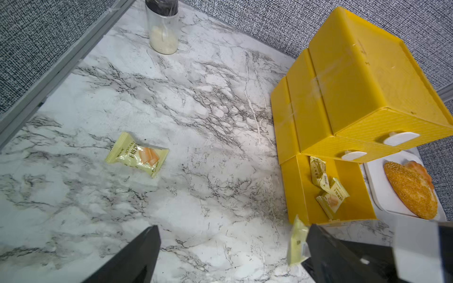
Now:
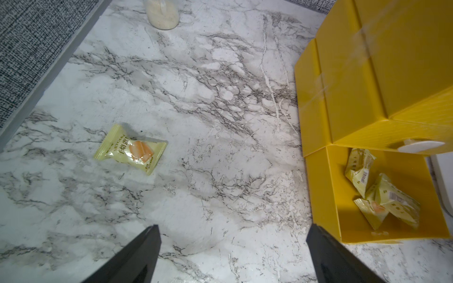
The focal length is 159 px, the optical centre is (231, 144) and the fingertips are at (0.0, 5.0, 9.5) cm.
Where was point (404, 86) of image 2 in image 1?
[341, 116]
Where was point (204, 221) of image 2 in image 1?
[202, 217]
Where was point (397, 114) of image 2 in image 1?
[338, 132]
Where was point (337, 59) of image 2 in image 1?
[301, 94]
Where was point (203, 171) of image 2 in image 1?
[200, 175]
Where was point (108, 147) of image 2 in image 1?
[118, 152]
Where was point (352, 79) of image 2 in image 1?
[311, 108]
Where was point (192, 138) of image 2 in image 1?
[190, 147]
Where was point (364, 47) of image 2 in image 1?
[318, 89]
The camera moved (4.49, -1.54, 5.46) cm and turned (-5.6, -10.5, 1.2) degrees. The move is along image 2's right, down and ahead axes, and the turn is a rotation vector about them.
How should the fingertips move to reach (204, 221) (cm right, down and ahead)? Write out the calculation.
Match in image 1: (202, 217)
Lens distortion: small
Corrected for the turn = (202, 217) rotated by (5.6, 10.5, -1.2) degrees = (233, 198)
Shift in x = 233 − 204 = 29 px
Pixels from centre = 233 − 231 = 2 px
Depth = (focal length × move right − pixels from centre × move ahead) / shift = (159 × 4.49 − 2 × 5.46) / 29 = (713.91 − 10.92) / 29 = 702.99 / 29 = 24.2 cm
Right of the camera ≈ -4.1 cm
Down from the camera ≈ 11.0 cm
Offset = (right, down, depth) − fingertips = (-4.1, 11.0, 24.2) − (0.0, 5.0, 9.5) = (-4.1, 6.0, 14.7) cm
Between the fingers? no
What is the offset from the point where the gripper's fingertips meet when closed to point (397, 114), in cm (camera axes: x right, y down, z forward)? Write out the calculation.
Match in image 1: (338, 132)
Lens distortion: small
Corrected for the turn = (338, 132) rotated by (5.6, 10.5, -1.2) degrees = (389, 110)
Shift in x = 389 − 397 = -8 px, too small to triangulate
Depth ≈ 15.0 cm
Right of the camera ≈ 15.7 cm
Down from the camera ≈ -2.6 cm
Offset = (right, down, depth) − fingertips = (15.7, -2.6, 15.0) − (0.0, 5.0, 9.5) = (15.7, -7.6, 5.5) cm
Between the fingers? no
